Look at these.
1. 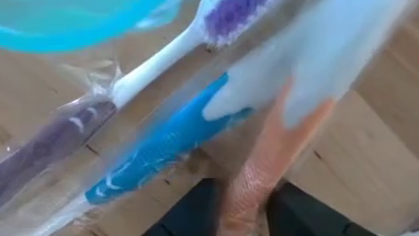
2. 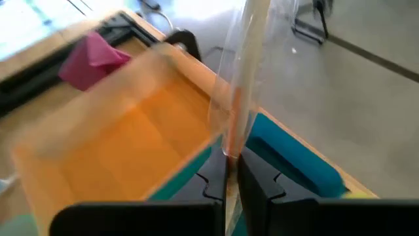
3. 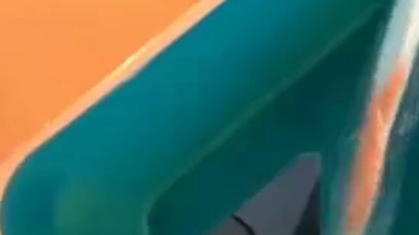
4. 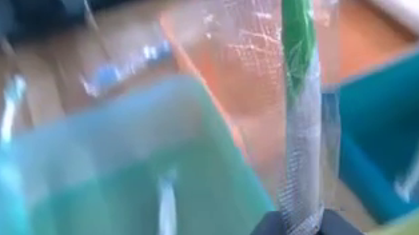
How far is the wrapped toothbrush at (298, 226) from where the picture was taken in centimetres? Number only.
8.9
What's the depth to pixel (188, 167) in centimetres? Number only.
39.2
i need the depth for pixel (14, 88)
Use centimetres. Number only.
50.8
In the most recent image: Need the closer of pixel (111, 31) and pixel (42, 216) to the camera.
pixel (42, 216)
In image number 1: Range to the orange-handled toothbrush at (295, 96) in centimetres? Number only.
9.1
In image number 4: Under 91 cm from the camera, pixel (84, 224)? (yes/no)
Yes.
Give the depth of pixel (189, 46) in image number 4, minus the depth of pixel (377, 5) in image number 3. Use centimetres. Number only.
28.0
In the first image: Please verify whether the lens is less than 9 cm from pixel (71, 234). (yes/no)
No.
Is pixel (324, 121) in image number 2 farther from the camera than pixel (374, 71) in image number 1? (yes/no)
Yes.
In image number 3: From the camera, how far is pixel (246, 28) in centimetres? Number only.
16.7
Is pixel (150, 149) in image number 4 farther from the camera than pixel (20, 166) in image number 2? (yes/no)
Yes.
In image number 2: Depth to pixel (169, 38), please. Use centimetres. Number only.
36.9
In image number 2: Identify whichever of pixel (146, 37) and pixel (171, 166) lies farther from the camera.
pixel (146, 37)
